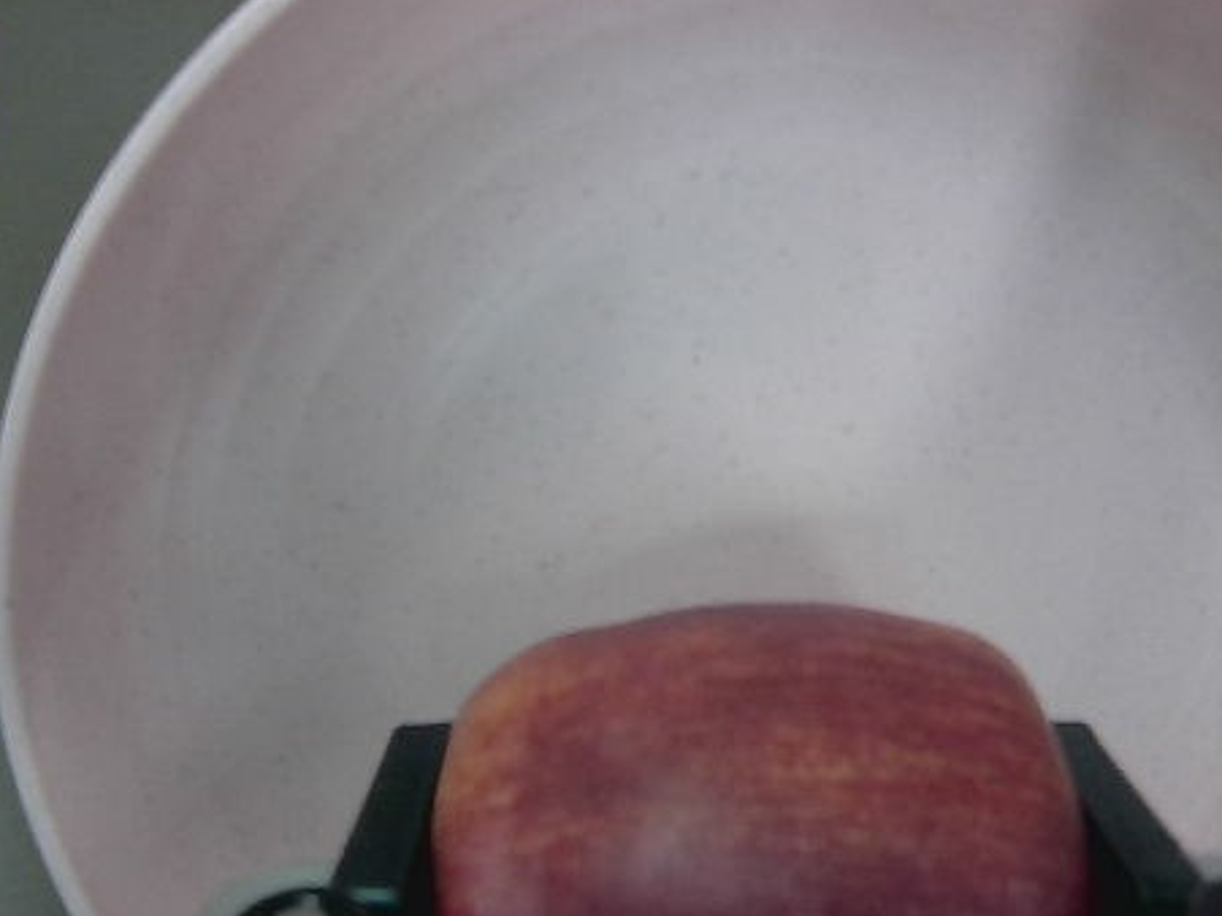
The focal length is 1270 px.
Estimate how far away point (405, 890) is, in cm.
11.8
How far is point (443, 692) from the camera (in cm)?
17.7
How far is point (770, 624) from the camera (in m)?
0.136
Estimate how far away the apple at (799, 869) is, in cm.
11.9
